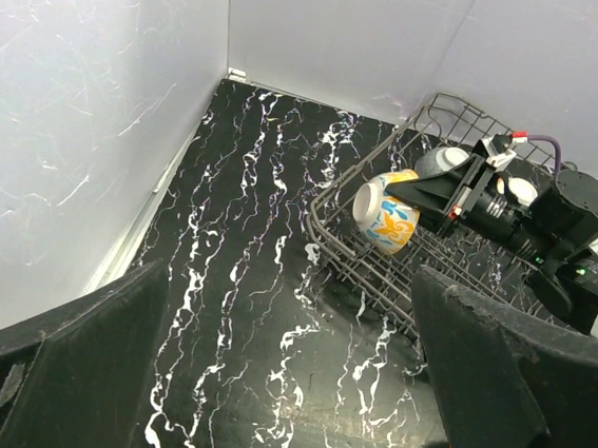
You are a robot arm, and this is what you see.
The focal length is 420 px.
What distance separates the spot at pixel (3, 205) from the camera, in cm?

38.1cm.

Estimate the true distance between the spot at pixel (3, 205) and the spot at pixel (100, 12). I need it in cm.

21.9cm.

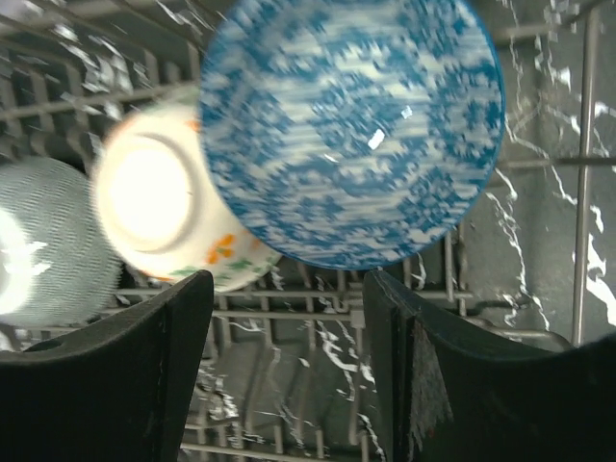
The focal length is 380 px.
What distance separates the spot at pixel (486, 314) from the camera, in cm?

20.9cm.

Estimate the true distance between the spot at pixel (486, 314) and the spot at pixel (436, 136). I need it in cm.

10.7cm.

